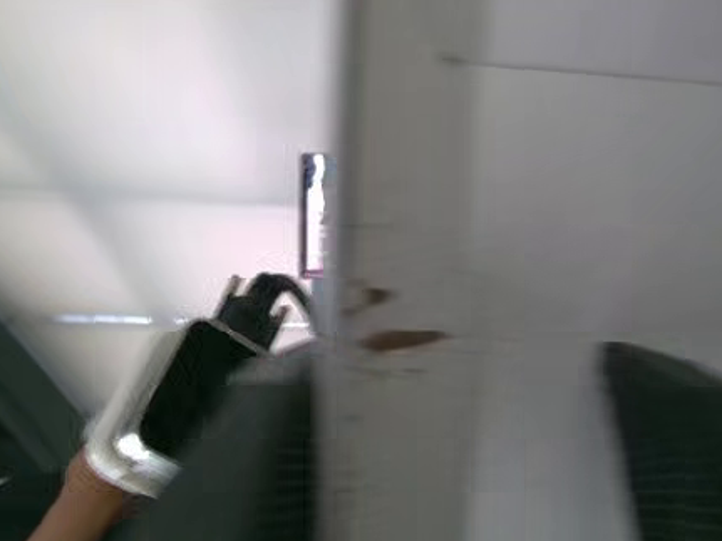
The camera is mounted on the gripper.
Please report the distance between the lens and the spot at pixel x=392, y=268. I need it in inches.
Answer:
3.8 inches
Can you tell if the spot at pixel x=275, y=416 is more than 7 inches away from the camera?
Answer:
no
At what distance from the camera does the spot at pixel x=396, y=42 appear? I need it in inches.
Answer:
4.0 inches
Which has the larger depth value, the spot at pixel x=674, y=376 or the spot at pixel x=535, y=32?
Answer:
the spot at pixel x=535, y=32
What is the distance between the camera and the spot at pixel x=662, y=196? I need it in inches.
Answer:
4.3 inches
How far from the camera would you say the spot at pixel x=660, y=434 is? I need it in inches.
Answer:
3.1 inches
